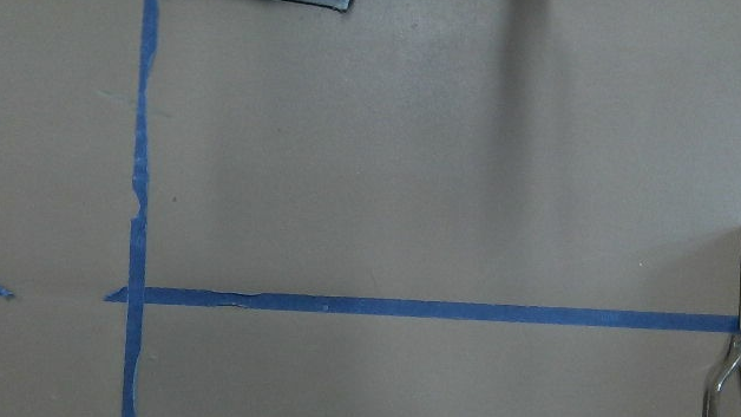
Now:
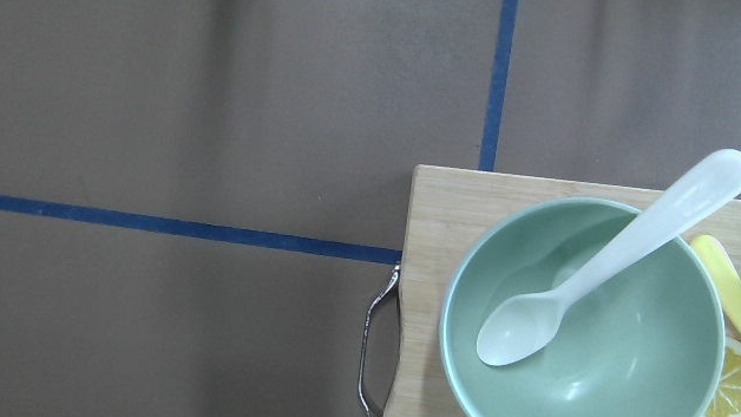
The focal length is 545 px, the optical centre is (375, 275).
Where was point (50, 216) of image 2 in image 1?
[337, 312]
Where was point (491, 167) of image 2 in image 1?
out of view
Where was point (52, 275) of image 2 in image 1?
[347, 378]
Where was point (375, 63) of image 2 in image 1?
[690, 107]
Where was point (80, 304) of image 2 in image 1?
[382, 406]
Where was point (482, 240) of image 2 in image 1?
out of view
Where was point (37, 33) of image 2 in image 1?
[299, 106]
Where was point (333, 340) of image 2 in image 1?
out of view
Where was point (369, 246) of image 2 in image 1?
[702, 313]
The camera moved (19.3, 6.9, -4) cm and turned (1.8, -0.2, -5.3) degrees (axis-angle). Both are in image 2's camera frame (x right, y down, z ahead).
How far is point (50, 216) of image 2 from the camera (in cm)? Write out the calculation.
Match in image 1: (337, 312)
Lens distortion: small
Corrected for the turn = (337, 312) rotated by (-1.8, 0.2, 5.3) degrees = (335, 326)
Shift in x = 335 - 50 = 285 px
Pixels from centre = 335 - 375 = -40 px
Depth = (focal length * move right - pixels from centre * move ahead) / shift = (545 * 19.3 - (-40) * (-4)) / 285 = (10518.5 - 160) / 285 = 10358.5 / 285 = 36.3 cm
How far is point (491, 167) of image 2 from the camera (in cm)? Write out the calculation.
Match in image 1: out of view, so can't triangulate
Depth ~ 35.6 cm
